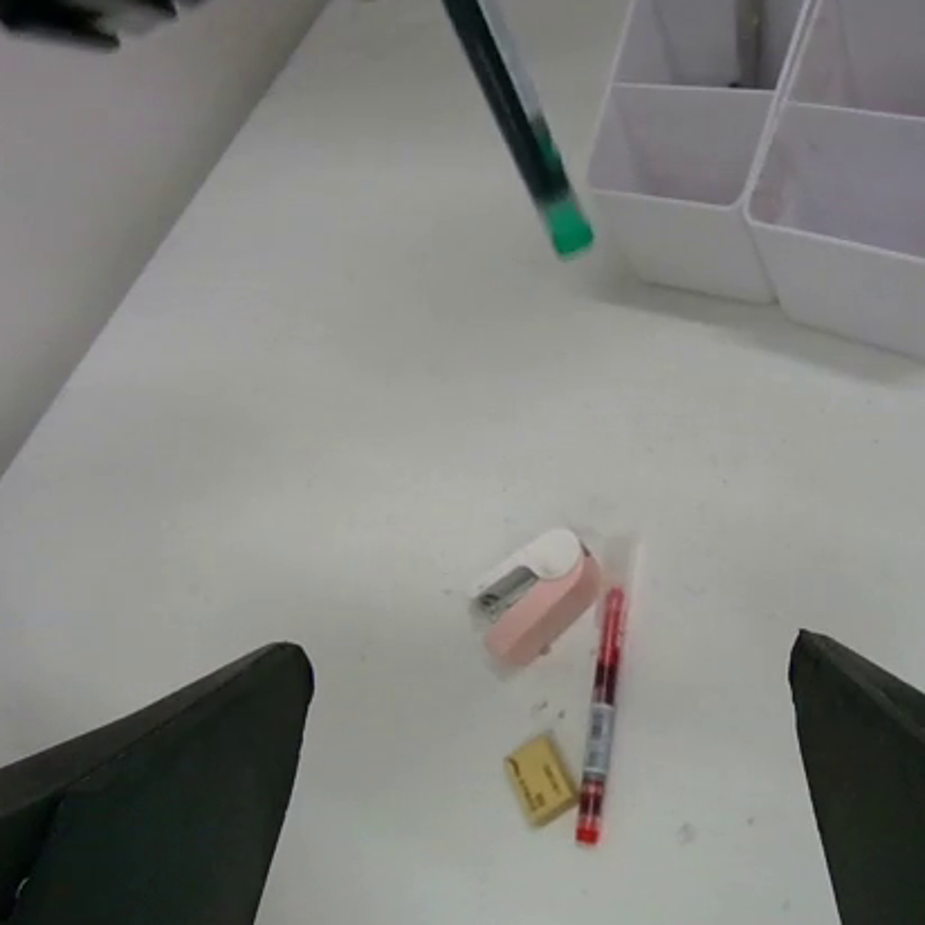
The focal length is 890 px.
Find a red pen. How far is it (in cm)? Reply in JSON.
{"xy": [623, 551], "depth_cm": 42.5}
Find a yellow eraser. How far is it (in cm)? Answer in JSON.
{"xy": [537, 773], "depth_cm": 38.0}
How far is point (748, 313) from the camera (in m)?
0.455
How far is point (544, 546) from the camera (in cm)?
41.3
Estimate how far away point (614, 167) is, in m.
0.453
